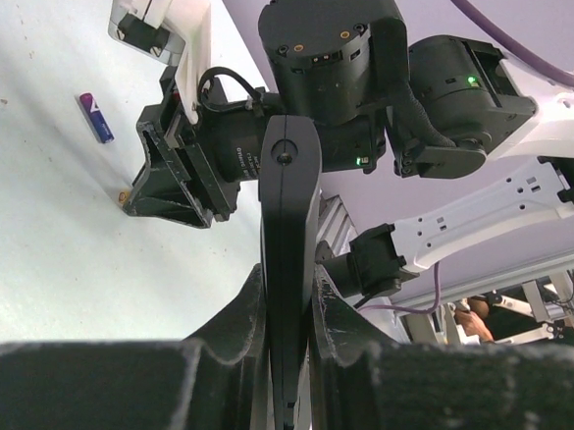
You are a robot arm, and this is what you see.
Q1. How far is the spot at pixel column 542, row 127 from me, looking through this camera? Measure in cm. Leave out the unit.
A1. 27.0

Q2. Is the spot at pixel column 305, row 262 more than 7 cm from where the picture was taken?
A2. yep

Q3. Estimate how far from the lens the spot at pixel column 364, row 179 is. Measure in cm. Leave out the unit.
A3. 82.6

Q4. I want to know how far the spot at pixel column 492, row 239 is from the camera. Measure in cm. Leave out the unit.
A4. 78.6

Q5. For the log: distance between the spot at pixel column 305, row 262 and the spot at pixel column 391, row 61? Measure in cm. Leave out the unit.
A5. 15.6

